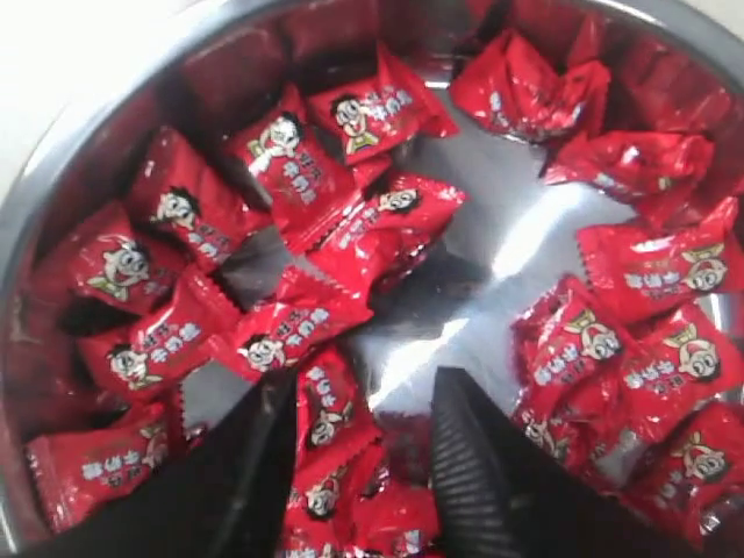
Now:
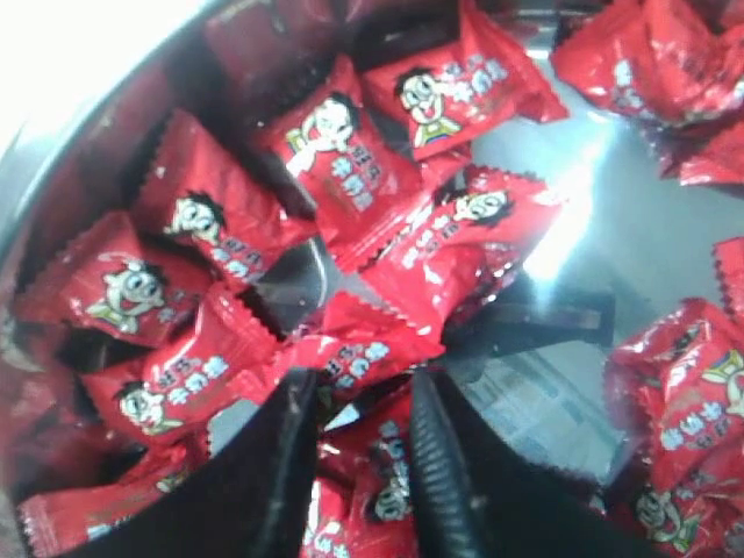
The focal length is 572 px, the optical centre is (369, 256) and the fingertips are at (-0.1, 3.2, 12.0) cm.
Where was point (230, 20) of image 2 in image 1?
[205, 57]
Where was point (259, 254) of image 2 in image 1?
[226, 237]
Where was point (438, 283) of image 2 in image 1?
[365, 258]
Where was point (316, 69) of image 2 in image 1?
[270, 94]
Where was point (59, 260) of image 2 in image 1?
[69, 240]
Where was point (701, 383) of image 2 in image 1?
[563, 333]
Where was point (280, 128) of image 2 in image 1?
[243, 139]
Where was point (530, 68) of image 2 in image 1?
[430, 96]
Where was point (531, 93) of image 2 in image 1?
[431, 115]
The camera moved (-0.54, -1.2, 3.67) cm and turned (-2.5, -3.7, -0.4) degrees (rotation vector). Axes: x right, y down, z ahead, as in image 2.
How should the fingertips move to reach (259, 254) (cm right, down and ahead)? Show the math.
Match in image 1: (226, 237)
Lens distortion: small
Corrected for the turn = (226, 237) rotated by (2.5, 3.7, 0.4) degrees = (265, 212)
Parallax in y = 212 - 254 = -42 px
Pixels from centre = 212 - 256 = -44 px
Depth = (focal length · move down - pixels from centre · move ahead) / parallax = (572 · (-1.2) - (-44) · 3.67) / (-42) = (-686.4 - (-161.48)) / (-42) = -524.92 / (-42) = 12.5 cm
Right of the camera = (x - centre x) · depth / focal length = (259 - 369) · 12.5 / 572 = -2.4 cm
Down from the camera = (y - centre y) · depth / focal length = (254 - 256) · 12.5 / 572 = 0.0 cm
From the fingertips = (right, down, depth) - fingertips = (-2.4, 0.0, 12.5) - (-0.1, 3.2, 12.0) = (-2.3, -3.2, 0.5) cm
Between the fingers? no
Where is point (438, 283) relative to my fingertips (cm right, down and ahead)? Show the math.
Match in image 1: (365, 258)
Lens distortion: small
Corrected for the turn = (365, 258) rotated by (2.5, 3.7, 0.4) degrees = (402, 233)
Parallax in y = 233 - 283 = -50 px
Pixels from centre = 233 - 256 = -23 px
Depth = (focal length · move down - pixels from centre · move ahead) / parallax = (572 · (-1.2) - (-23) · 3.67) / (-50) = (-686.4 - (-84.41)) / (-50) = -601.99 / (-50) = 12.0 cm
Right of the camera = (x - centre x) · depth / focal length = (438 - 369) · 12.0 / 572 = 1.4 cm
Down from the camera = (y - centre y) · depth / focal length = (283 - 256) · 12.0 / 572 = 0.6 cm
From the fingertips = (right, down, depth) - fingertips = (1.4, 0.6, 12.0) - (-0.1, 3.2, 12.0) = (1.5, -2.6, 0.0) cm
Between the fingers? no
